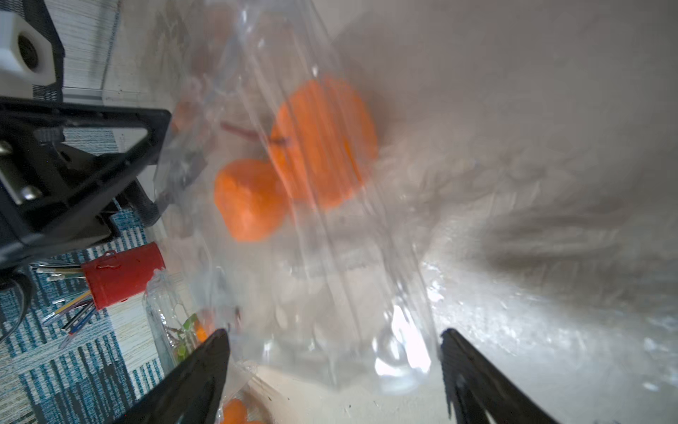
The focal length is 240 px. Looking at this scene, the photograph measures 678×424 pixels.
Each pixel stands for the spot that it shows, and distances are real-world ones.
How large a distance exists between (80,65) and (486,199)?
71.5 cm

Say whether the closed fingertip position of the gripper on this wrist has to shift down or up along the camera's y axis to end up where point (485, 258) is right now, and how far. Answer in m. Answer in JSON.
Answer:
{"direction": "up", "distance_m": 0.030}

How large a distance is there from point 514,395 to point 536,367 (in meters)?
0.066

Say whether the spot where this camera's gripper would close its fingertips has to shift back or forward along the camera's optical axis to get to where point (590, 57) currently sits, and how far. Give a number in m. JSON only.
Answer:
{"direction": "back", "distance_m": 0.017}

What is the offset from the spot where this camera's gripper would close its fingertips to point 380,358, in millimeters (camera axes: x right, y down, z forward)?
(31, 45, 69)

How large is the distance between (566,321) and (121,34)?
22.96 inches

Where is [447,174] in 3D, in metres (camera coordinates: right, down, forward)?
(0.053, -0.016, 0.114)

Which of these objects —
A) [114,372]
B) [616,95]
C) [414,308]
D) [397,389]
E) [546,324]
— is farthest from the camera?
[114,372]

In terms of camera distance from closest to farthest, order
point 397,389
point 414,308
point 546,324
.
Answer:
point 546,324
point 414,308
point 397,389

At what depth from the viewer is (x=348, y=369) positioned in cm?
19.0

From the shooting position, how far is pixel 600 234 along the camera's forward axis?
86mm

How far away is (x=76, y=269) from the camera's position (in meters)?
0.447

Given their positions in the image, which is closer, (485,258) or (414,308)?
(485,258)

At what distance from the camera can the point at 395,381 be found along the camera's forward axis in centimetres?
16.3

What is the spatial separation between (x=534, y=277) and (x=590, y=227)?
0.027 m

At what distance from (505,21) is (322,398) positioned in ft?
0.934

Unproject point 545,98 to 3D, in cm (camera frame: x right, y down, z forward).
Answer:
(7.7, -3.8, 8.7)

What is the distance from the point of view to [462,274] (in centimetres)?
12.0

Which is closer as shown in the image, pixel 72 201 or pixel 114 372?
pixel 72 201

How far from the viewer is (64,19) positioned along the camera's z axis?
0.365m

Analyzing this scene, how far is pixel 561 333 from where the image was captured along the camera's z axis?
10.0cm

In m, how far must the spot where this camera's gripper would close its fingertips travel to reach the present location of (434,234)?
0.071

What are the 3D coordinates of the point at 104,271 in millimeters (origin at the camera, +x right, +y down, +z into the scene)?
(-442, 111, 454)

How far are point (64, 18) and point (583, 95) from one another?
62.2 cm

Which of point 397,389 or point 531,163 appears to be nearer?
point 531,163

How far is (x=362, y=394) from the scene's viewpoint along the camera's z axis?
0.190 m

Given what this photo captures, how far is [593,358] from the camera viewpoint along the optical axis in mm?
95
